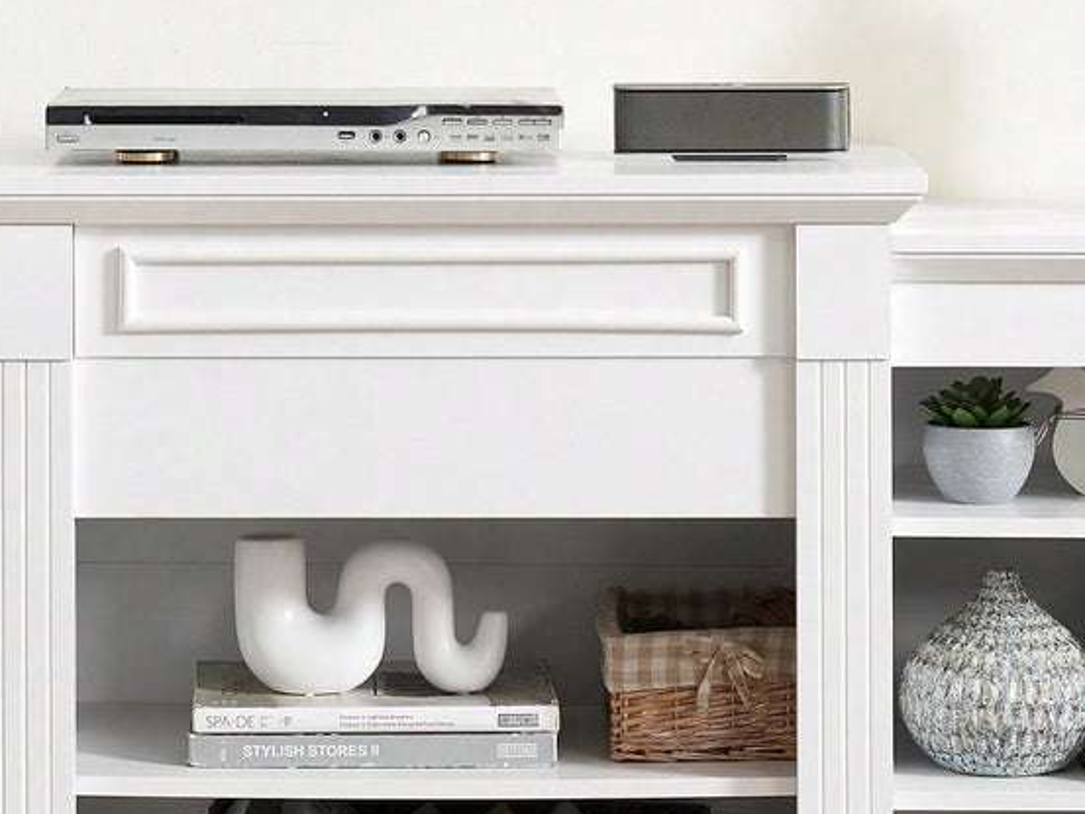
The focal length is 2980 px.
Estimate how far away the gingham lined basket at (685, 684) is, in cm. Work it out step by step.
Endpoints: (601, 672), (795, 672)
Physical span: about 19.1 cm
Span in the image = 795 - 601 = 194 px
Depth = focal length * physical span / span in the image = 2980 * 19.1 / 194 = 293.4 cm
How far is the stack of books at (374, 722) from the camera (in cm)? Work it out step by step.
Endpoints: (190, 713), (560, 717)
Physical span: about 36.0 cm
Span in the image = sqrt((560 - 190)^2 + (717 - 713)^2) = 370 px
Depth = focal length * physical span / span in the image = 2980 * 36.0 / 370 = 289.9 cm
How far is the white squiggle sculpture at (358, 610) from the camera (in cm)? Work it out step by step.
Endpoints: (235, 618), (508, 618)
Physical span: about 27.0 cm
Span in the image = 508 - 235 = 273 px
Depth = focal length * physical span / span in the image = 2980 * 27.0 / 273 = 294.7 cm
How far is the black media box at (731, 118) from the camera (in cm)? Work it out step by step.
Endpoints: (614, 122), (849, 122)
Physical span: about 23.1 cm
Span in the image = 849 - 614 = 235 px
Depth = focal length * physical span / span in the image = 2980 * 23.1 / 235 = 292.9 cm
